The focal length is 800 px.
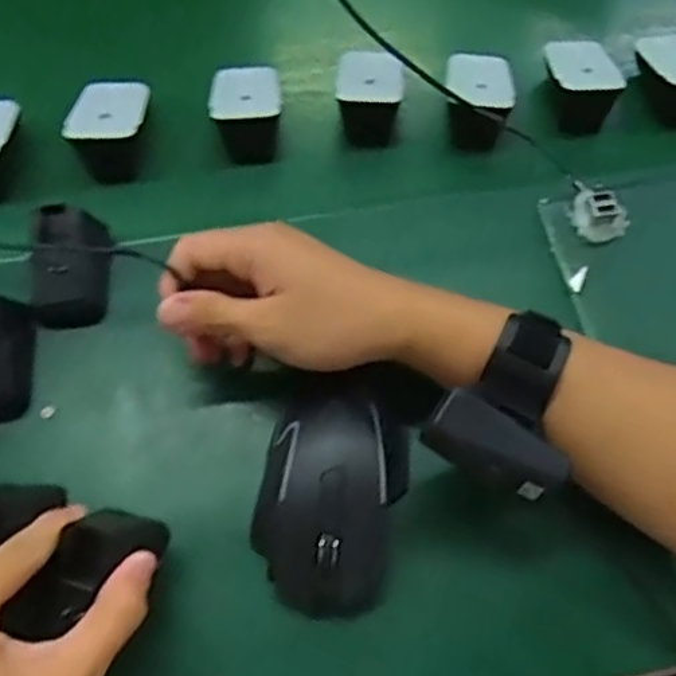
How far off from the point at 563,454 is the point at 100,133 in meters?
0.33

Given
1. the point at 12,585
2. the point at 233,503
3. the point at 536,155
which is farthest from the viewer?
the point at 536,155

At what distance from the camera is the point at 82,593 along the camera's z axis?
14.72 inches

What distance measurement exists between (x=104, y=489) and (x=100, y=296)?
0.11 m

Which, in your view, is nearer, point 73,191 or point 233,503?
point 233,503

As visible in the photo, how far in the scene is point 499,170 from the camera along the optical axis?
54.4 centimetres

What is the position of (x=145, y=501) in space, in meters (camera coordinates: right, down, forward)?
(-0.105, 0.090, 0.453)

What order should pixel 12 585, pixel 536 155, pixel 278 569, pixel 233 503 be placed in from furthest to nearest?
pixel 536 155, pixel 233 503, pixel 278 569, pixel 12 585

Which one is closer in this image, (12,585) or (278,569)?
(12,585)

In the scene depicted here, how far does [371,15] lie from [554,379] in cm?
54.4

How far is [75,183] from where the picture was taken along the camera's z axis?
1.756 ft

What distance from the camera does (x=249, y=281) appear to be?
42.5 cm

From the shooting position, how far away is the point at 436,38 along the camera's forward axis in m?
0.83

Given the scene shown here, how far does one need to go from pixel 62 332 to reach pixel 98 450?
74 millimetres

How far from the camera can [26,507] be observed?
0.39m

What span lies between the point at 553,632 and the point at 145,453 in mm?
240

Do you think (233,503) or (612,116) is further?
(612,116)

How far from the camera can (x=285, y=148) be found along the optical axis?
0.54m

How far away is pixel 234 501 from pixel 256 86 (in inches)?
10.70

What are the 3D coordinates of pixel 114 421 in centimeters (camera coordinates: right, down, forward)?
(-12.8, 4.8, 47.3)

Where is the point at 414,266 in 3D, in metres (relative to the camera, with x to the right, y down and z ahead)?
(0.054, -0.050, 0.558)

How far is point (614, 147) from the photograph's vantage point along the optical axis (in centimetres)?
53.6

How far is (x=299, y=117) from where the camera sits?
0.53 m
